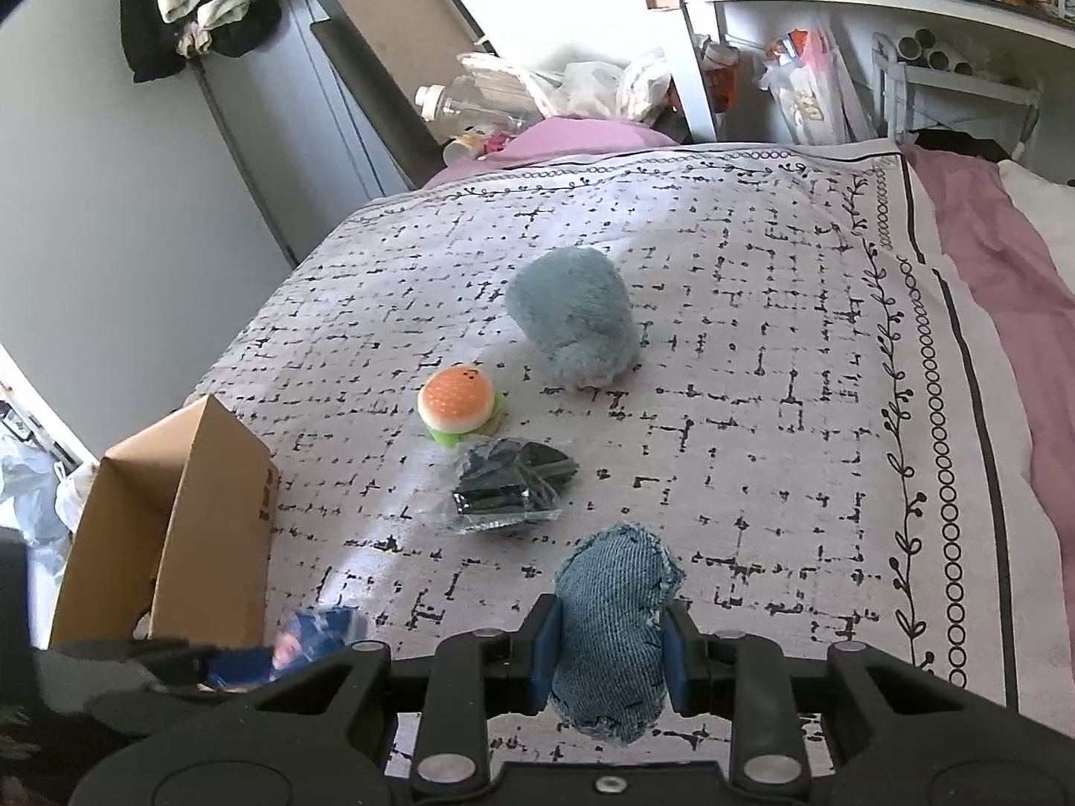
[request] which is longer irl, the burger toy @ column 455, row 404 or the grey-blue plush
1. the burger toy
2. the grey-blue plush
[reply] 2. the grey-blue plush
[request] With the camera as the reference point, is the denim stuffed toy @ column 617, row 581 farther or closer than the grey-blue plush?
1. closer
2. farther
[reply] 1. closer
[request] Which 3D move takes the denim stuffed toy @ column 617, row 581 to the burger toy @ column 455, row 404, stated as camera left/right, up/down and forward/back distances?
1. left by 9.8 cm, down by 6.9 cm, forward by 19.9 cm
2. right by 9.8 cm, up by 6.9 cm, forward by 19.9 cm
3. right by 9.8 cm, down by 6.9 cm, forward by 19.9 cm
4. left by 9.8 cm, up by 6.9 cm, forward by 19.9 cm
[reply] 4. left by 9.8 cm, up by 6.9 cm, forward by 19.9 cm
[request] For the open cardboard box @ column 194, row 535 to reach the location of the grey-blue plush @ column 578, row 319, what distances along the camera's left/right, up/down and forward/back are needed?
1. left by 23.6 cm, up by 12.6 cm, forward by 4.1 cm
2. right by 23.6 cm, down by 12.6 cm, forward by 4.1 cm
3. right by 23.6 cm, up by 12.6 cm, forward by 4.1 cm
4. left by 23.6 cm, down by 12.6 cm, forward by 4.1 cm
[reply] 3. right by 23.6 cm, up by 12.6 cm, forward by 4.1 cm
